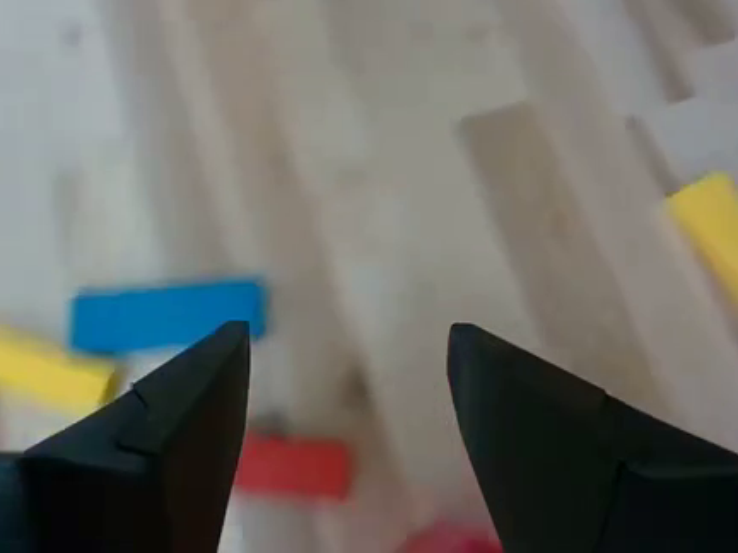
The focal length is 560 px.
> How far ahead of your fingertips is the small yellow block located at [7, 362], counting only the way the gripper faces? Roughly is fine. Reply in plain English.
To be level with the small yellow block located at [7, 362], the gripper must still advance 12 cm.
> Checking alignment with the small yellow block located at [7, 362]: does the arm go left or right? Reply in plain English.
In this image, the small yellow block located at [7, 362] sits on the gripper's left.
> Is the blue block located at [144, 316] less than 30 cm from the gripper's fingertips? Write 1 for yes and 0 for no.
1
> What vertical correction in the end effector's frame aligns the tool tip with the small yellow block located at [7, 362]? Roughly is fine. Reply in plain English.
In the gripper's frame, the vertical correction needed to align with the small yellow block located at [7, 362] is 8 cm down.
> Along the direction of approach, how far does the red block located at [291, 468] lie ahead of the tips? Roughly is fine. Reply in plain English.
The axial distance from the jaws to the red block located at [291, 468] is 10 cm.
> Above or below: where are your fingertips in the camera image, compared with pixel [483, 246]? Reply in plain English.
In the camera image, the fingertips are below pixel [483, 246].
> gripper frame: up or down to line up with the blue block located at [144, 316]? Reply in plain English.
To aim directly at the blue block located at [144, 316], the end effector must shift, in its own frame, down.
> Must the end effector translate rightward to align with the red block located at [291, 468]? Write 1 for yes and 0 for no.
0
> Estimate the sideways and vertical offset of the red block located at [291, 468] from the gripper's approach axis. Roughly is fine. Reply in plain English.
In the gripper frame, pointing the fingers straight at the red block located at [291, 468] calls for a shift of 2 cm left and 12 cm down.
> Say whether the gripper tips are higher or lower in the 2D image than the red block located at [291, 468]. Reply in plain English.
The gripper tips are higher in the 2D image.
